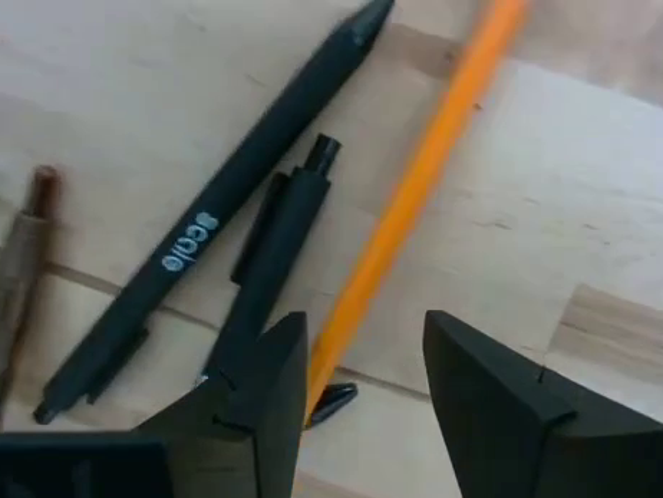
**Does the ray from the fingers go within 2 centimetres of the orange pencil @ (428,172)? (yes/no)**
no

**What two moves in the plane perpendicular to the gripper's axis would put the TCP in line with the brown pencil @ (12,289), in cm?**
9.8 centimetres to the left and 0.3 centimetres up, roughly.

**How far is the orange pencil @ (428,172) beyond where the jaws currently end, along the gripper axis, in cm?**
Around 1.4 centimetres to go.

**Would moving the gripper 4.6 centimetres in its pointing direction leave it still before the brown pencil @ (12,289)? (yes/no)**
no

